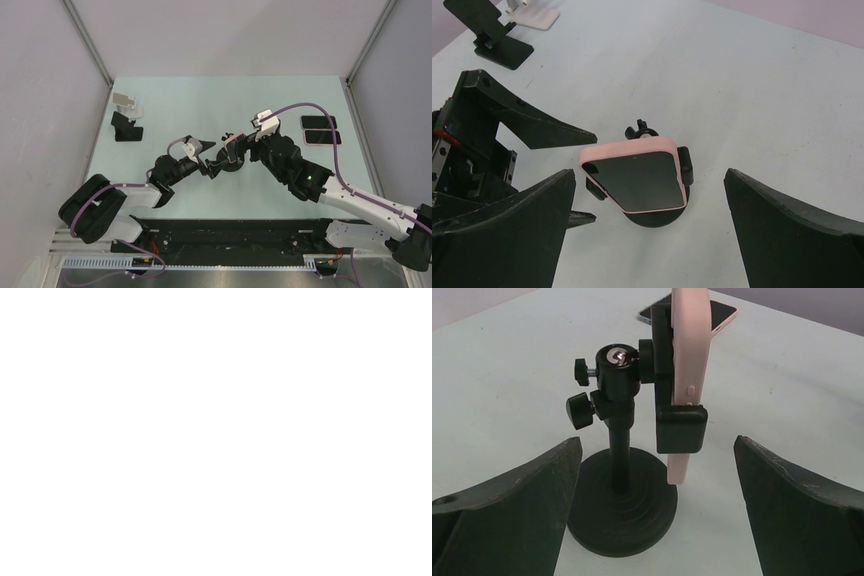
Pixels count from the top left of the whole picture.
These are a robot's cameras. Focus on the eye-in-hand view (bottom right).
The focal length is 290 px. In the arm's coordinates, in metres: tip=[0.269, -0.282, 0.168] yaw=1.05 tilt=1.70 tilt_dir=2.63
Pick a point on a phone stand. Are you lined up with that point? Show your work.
Phone stand: pixel (619, 442)
Going straight down, the gripper lands at: (658, 432)
Gap right in the image: about -0.027 m
Gap up in the image: about 0.045 m (measured parallel to the ground, though from here the point appears below the landing spot)
Image right, in the arm's axes = (cos(yaw), sin(yaw)) = (cos(1.05), sin(1.05)) = (0.498, 0.867)
Image up, in the arm's axes = (-sin(yaw), cos(yaw)) = (-0.867, 0.498)
Move = gap right * image right + gap up * image up = -0.027 * (0.498, 0.867) + 0.045 * (-0.867, 0.498) = (-0.052, -0.001) m
New position = tip + move = (0.269, -0.282) + (-0.052, -0.001) = (0.217, -0.283) m
Length of the move = sqrt((-0.052)^2 + (-0.001)^2) = 0.052 m
Lined up (within 0.02 m)? 0.052 >= 0.02, so no
